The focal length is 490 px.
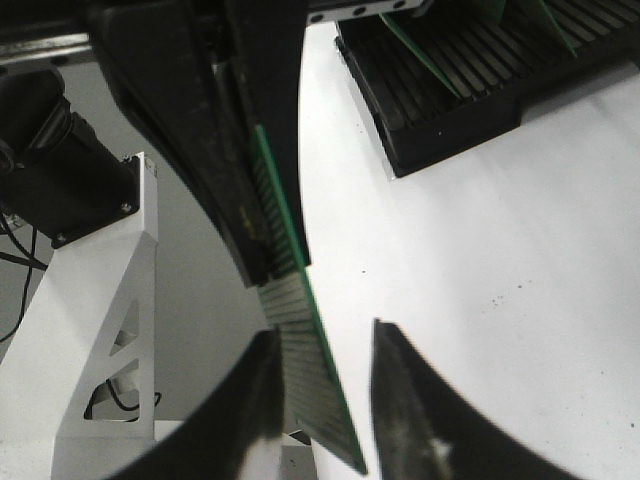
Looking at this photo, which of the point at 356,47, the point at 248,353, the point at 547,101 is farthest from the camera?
the point at 356,47

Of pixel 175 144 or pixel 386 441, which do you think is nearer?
pixel 386 441

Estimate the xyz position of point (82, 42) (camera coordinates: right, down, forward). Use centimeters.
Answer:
(-5.8, -4.6, 12.2)

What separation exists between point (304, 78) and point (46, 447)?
405mm

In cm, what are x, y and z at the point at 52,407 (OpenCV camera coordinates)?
(-23.7, 16.0, 44.5)

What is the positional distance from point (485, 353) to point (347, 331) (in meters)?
0.08

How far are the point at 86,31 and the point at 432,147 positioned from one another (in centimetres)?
26.9

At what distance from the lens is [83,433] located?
0.46m

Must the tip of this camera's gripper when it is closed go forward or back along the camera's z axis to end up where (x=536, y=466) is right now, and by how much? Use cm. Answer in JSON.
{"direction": "back", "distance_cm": 5.5}

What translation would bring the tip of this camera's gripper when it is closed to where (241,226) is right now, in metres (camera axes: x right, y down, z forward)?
(-0.022, -0.032, 0.008)

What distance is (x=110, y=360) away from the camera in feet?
1.52

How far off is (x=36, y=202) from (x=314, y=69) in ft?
0.91

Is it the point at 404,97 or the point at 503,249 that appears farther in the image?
the point at 404,97

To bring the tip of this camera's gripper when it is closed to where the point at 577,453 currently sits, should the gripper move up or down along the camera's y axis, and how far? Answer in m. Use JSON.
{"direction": "down", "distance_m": 0.071}

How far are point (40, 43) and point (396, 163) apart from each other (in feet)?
0.88

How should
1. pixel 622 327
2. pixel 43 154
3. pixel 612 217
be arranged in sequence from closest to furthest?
1. pixel 622 327
2. pixel 612 217
3. pixel 43 154

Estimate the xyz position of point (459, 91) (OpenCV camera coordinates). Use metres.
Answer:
(0.098, -0.094, 0.340)

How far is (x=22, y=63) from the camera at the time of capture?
0.12m

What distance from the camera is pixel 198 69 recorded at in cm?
11.5

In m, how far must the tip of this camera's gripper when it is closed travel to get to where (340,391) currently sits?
0.01

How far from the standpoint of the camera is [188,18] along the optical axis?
113 millimetres

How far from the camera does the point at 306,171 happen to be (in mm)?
399

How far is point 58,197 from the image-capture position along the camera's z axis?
1.410 feet

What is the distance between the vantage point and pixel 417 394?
0.08 meters

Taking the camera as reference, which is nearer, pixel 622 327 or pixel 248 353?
pixel 248 353

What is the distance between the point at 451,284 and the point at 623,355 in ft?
0.30

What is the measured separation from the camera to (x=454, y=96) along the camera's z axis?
343 millimetres
